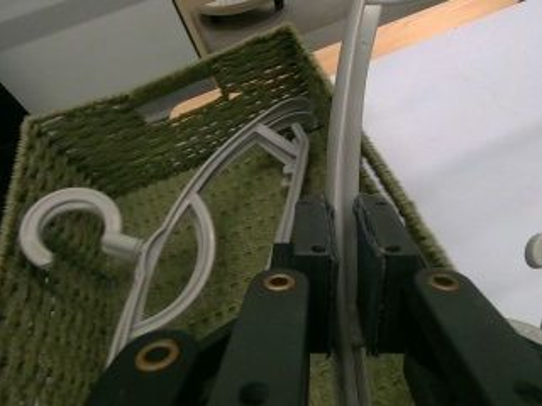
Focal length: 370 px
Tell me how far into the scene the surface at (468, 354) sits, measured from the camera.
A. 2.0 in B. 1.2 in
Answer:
A. 2.0 in
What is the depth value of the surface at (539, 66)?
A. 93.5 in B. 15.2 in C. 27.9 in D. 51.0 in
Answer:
B. 15.2 in
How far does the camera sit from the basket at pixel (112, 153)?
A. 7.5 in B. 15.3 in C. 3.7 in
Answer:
B. 15.3 in
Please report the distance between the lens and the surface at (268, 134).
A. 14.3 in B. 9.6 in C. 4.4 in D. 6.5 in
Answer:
A. 14.3 in
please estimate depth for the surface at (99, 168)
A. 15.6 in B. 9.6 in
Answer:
A. 15.6 in
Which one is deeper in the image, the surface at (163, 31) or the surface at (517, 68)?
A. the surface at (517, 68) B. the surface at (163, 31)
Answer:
B. the surface at (163, 31)
